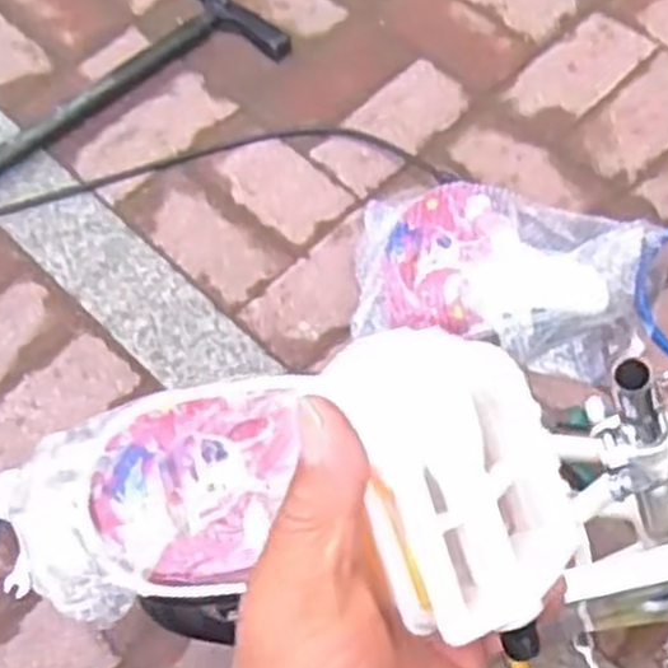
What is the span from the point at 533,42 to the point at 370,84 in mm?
208

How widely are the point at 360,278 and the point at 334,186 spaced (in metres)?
0.149

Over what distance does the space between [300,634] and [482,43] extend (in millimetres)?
1070

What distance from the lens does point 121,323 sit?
106.8cm

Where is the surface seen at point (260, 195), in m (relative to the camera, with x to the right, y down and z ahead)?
(-0.084, -0.158, 1.140)

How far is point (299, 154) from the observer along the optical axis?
1.164 meters

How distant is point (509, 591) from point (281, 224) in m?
0.836

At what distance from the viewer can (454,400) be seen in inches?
11.84

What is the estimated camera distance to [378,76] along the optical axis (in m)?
1.217

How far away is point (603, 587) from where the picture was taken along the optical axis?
2.230 feet

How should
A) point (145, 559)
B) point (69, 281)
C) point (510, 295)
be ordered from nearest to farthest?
point (145, 559)
point (510, 295)
point (69, 281)

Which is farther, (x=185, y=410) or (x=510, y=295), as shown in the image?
(x=510, y=295)

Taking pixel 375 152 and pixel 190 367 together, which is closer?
pixel 190 367

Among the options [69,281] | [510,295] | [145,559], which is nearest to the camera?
[145,559]

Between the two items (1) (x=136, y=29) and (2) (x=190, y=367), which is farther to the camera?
(1) (x=136, y=29)

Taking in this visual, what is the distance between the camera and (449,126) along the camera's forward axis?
1151 mm

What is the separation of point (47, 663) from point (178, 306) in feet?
1.274

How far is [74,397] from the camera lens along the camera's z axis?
1038 mm

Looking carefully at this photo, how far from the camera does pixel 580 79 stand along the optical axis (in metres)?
1.187

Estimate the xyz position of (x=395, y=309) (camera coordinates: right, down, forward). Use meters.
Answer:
(0.059, -0.023, 0.953)

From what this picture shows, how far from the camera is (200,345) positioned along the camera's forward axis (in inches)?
41.18

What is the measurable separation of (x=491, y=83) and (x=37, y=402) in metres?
0.637

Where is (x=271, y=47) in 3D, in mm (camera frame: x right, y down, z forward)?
(-76, -350, 1232)
